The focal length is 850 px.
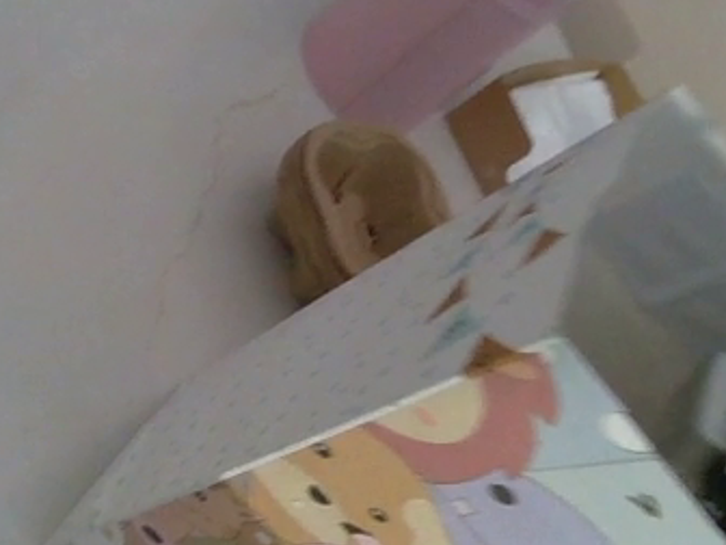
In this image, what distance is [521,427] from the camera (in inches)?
6.69

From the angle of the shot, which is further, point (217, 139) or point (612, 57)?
point (612, 57)

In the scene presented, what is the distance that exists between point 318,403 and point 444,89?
0.377 m

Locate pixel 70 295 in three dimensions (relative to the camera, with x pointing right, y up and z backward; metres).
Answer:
(-0.138, -0.011, -0.388)

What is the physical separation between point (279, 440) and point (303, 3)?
451mm

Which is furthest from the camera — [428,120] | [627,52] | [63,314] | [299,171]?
[627,52]

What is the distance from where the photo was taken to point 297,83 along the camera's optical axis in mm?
564

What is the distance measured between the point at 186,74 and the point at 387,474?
0.361m

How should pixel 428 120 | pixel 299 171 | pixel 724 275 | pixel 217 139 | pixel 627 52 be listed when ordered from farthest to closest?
pixel 627 52 > pixel 428 120 > pixel 217 139 > pixel 299 171 > pixel 724 275

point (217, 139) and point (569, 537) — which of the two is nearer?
point (569, 537)

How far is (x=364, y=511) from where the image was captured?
0.210 metres

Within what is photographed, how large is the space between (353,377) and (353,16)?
14.95 inches

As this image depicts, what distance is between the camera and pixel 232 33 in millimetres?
542

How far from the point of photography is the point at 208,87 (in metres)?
0.508

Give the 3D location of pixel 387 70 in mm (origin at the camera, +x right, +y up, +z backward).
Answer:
(15, 127, -545)

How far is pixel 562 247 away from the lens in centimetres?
18.4

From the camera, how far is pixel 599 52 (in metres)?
0.896

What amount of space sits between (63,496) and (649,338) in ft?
0.788

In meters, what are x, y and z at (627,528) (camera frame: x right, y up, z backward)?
(0.052, -0.051, -0.173)

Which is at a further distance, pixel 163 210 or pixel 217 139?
pixel 217 139

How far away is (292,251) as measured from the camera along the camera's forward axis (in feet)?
1.626

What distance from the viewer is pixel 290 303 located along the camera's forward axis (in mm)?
480

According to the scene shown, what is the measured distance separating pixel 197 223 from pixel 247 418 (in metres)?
0.216
